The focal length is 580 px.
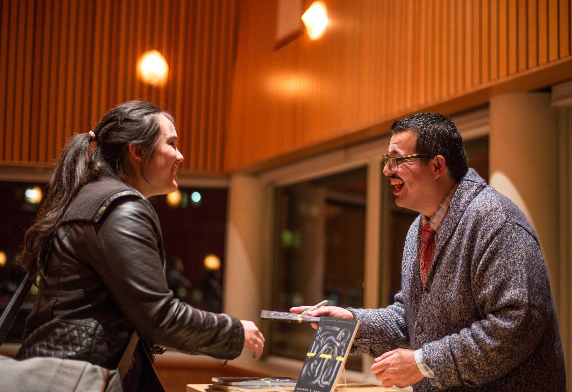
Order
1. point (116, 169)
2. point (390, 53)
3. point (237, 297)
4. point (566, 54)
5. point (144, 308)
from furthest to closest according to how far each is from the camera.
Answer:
point (237, 297)
point (390, 53)
point (566, 54)
point (116, 169)
point (144, 308)

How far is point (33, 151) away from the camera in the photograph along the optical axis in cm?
540

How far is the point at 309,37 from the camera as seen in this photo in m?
4.48

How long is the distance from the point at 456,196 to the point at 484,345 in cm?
53

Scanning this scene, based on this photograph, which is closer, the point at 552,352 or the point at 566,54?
the point at 552,352

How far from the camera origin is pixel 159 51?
5520mm

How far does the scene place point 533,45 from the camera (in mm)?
2779

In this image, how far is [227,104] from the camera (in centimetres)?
562

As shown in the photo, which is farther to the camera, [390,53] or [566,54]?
[390,53]

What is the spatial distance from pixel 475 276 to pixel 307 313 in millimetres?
681

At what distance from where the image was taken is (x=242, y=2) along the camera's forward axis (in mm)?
5652

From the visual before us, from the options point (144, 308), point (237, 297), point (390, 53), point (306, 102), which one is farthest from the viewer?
point (237, 297)

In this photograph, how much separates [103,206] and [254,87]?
373cm

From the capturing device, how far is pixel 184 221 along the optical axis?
19.4ft

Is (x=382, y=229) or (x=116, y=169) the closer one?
(x=116, y=169)

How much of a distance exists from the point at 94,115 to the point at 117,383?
4.31m

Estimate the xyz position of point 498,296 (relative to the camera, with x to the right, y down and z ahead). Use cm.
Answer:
(64, 30, 174)

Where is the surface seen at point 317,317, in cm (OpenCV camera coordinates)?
(11, 42, 201)

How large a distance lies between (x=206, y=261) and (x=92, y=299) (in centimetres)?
432

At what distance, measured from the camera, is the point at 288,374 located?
4973 mm

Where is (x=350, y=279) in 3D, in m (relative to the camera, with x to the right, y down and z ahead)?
(0.56, 0.73, 5.03)

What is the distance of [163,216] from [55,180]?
4.09 metres

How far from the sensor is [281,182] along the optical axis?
559 centimetres
